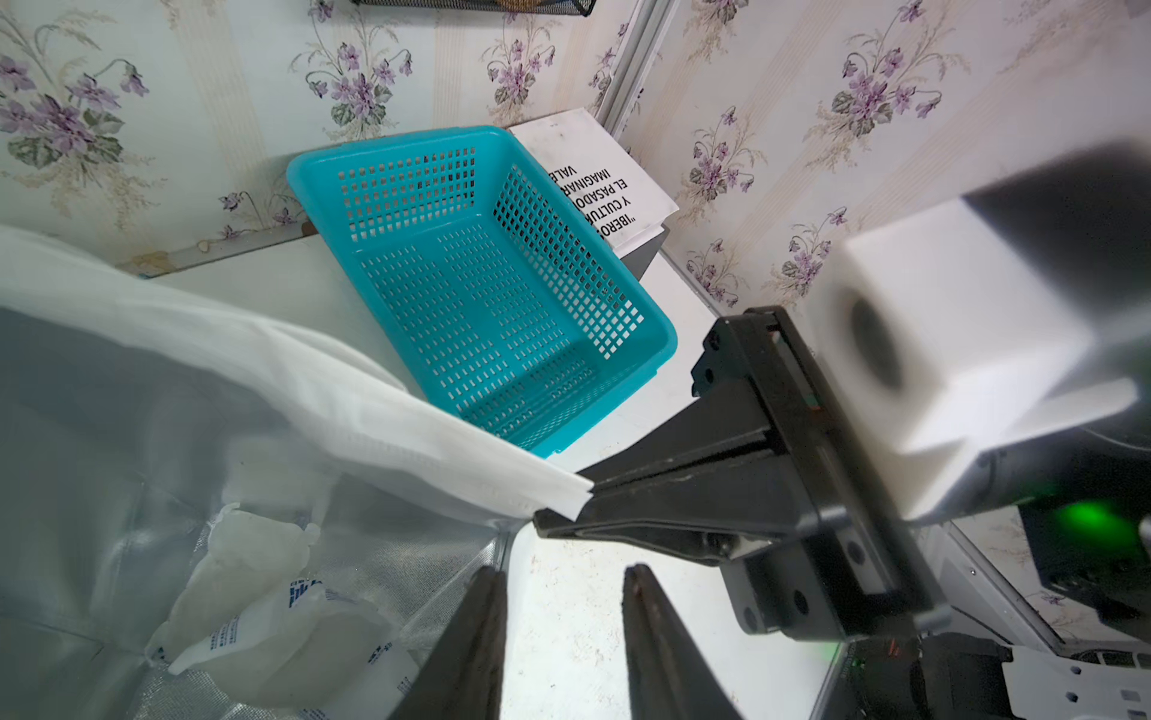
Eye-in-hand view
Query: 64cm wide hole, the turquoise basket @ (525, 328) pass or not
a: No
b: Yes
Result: b: Yes
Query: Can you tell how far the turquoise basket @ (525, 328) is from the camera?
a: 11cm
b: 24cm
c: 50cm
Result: c: 50cm
